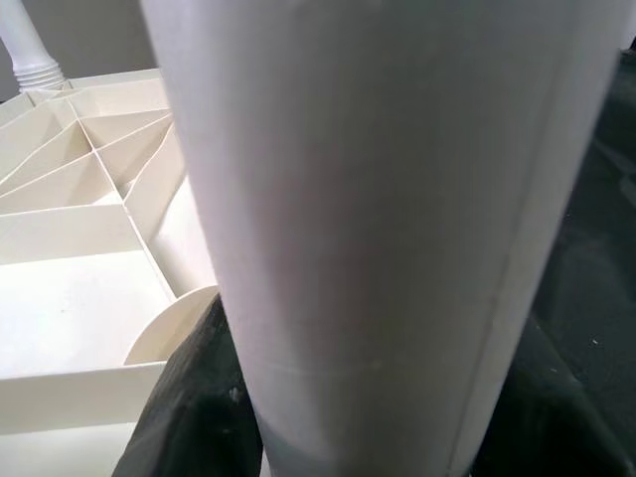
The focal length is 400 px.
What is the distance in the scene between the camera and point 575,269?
20.7cm

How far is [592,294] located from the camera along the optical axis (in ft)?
0.632

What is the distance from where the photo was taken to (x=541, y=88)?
0.144 ft

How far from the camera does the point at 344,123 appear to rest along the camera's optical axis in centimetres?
4.2

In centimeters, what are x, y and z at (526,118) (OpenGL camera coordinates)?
(2.3, 1.3, -4.5)

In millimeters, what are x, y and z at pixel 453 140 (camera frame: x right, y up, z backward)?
(14, 10, -42)

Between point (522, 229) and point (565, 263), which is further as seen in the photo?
point (565, 263)

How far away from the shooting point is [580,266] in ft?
0.682

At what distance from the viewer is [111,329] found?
0.185 meters

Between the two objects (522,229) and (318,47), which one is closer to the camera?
(318,47)

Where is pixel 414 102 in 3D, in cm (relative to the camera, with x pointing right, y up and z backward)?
(1.0, 1.3, -4.0)

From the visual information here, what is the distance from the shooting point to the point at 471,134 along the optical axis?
0.042 metres

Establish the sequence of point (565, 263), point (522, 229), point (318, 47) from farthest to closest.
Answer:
1. point (565, 263)
2. point (522, 229)
3. point (318, 47)

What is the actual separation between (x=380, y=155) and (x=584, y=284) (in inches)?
8.00

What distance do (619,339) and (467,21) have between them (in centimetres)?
18.9

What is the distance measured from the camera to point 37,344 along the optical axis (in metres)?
0.182

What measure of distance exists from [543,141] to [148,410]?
0.224ft

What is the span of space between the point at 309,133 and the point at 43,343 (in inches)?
7.79

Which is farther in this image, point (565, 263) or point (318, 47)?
point (565, 263)

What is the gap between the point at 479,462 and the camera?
6.1cm

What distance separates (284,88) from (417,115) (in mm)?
14

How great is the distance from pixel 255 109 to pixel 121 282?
20.1 cm

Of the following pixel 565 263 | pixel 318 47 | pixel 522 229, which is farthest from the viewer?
pixel 565 263
